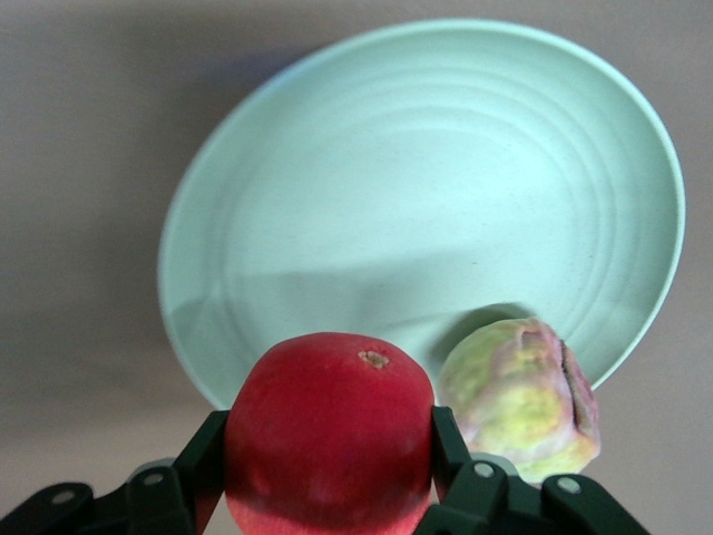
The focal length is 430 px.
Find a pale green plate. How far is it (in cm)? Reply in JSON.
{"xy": [335, 201], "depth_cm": 18.4}
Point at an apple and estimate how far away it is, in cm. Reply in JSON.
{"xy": [331, 428], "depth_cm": 11.5}
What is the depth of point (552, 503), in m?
0.098
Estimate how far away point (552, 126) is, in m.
0.171
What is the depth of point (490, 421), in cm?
18.3
